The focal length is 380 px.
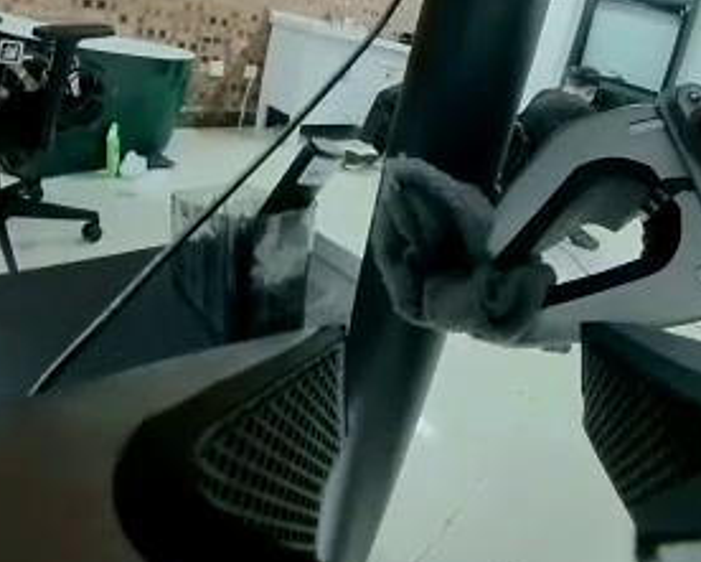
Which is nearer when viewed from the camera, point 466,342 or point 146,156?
point 466,342

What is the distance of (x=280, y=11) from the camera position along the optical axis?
2.264 m

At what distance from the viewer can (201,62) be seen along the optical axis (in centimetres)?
216.7

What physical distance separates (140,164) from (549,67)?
10.202 ft

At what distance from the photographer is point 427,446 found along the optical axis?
0.926 meters

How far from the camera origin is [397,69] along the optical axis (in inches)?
104.30

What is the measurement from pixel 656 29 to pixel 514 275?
3693mm

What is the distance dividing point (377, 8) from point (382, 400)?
11.128ft

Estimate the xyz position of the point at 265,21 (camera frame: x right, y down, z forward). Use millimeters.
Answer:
(-675, -1664, 2252)

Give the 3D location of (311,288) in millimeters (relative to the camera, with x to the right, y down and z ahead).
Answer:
(-36, 7, 379)

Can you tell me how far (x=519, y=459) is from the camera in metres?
0.891

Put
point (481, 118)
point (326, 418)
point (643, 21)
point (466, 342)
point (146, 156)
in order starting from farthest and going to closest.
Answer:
point (643, 21)
point (146, 156)
point (466, 342)
point (481, 118)
point (326, 418)

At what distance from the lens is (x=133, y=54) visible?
1498mm

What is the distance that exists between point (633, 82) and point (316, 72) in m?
2.709

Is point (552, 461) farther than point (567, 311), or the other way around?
point (552, 461)

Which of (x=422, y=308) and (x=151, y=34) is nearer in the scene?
(x=422, y=308)

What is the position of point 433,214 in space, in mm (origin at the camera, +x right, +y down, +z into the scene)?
(28, -22, 130)

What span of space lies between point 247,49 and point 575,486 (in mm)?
2779

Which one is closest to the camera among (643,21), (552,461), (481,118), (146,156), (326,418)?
(326,418)

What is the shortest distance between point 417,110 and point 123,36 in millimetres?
2432

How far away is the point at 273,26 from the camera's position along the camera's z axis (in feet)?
7.590

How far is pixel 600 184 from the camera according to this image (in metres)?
0.136

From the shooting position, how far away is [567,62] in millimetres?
2629
